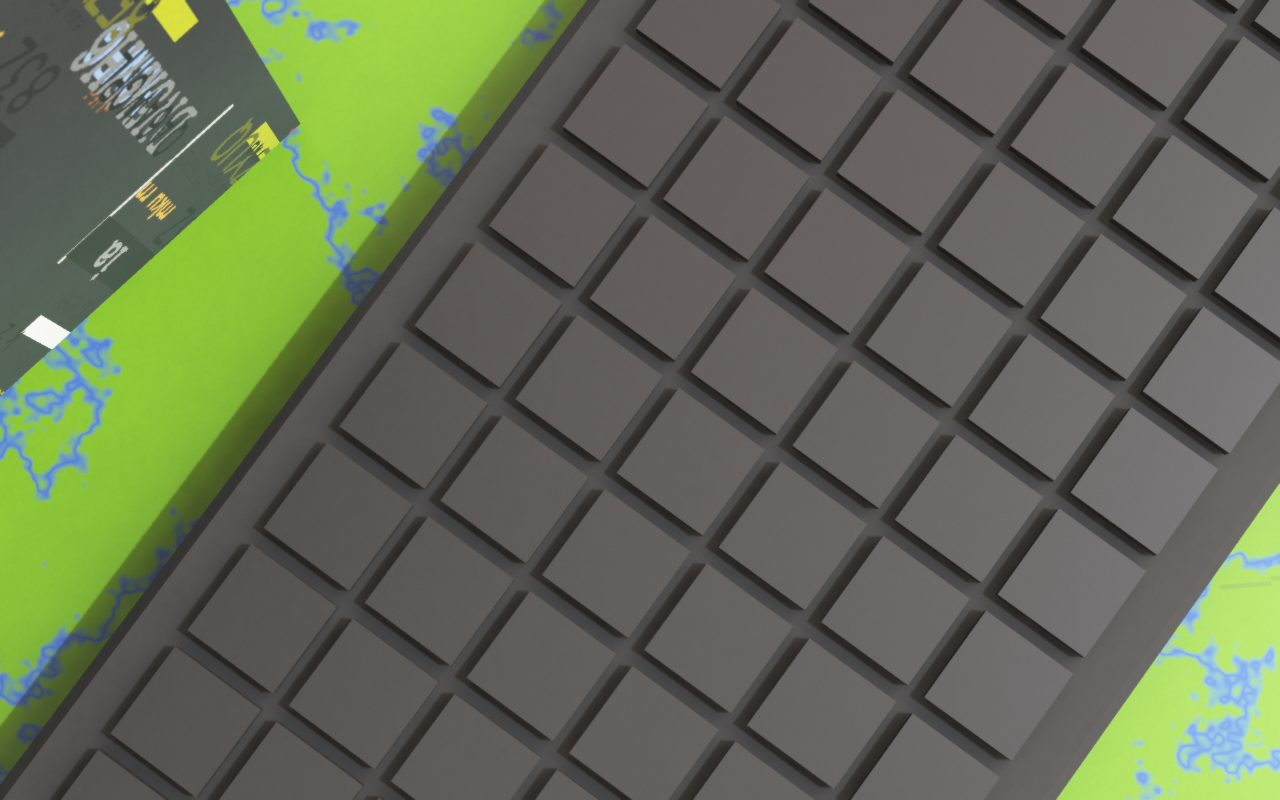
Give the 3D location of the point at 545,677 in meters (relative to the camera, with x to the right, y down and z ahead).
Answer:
(-0.014, 0.042, 0.392)

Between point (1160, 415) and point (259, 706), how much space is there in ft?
0.471

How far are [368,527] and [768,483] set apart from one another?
0.061m

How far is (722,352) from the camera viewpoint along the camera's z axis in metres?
0.397

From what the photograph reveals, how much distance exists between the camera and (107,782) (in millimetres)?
390

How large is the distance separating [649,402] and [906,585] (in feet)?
0.157

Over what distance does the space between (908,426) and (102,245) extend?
12.3 cm

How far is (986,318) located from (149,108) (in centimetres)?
13.0

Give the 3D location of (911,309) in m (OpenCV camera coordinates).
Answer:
(0.041, -0.014, 0.398)

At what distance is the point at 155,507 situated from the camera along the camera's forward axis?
0.411m

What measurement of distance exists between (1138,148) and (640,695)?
0.373 feet

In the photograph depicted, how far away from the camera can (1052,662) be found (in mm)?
392

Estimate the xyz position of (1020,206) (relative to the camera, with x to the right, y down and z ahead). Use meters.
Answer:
(0.058, -0.030, 0.399)

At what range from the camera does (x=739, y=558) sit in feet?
1.292

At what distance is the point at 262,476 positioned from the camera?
0.398 meters

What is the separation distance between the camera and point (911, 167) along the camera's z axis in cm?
40.0

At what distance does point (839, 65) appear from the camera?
15.80 inches

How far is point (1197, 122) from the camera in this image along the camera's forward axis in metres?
0.401
